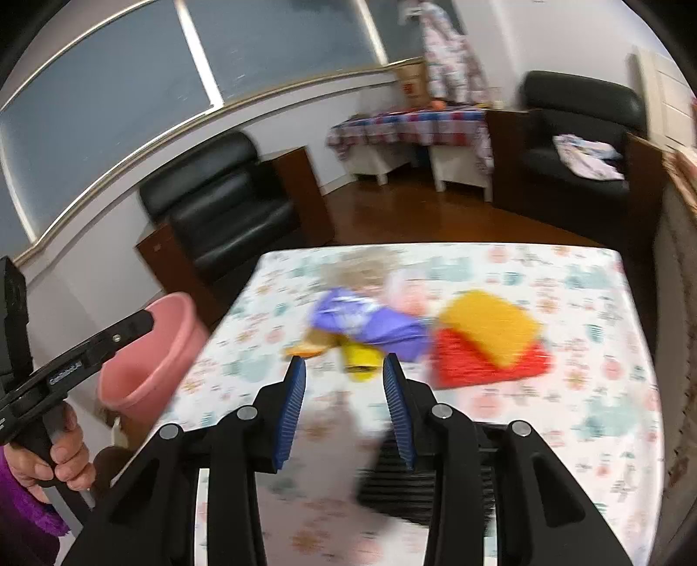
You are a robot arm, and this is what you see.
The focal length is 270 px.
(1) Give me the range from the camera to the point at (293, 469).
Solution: 17.8 cm.
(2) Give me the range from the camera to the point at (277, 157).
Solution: 105.6 cm.
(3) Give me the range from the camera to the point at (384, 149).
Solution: 179.4 cm.
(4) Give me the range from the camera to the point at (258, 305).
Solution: 35.2 cm.
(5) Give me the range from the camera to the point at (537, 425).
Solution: 14.3 cm.
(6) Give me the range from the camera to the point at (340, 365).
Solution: 24.6 cm.
